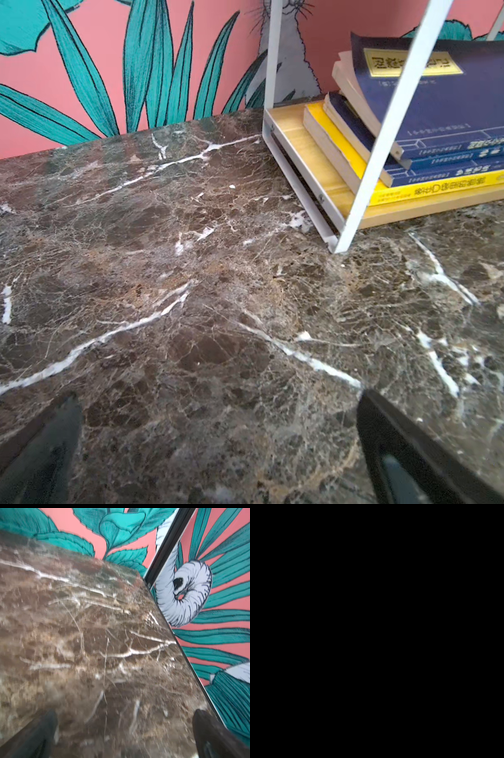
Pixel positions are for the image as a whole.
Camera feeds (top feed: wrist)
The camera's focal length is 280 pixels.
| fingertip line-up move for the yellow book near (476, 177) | right 8.2 inches and up 1.2 inches |
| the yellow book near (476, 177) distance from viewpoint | 8.8 inches |
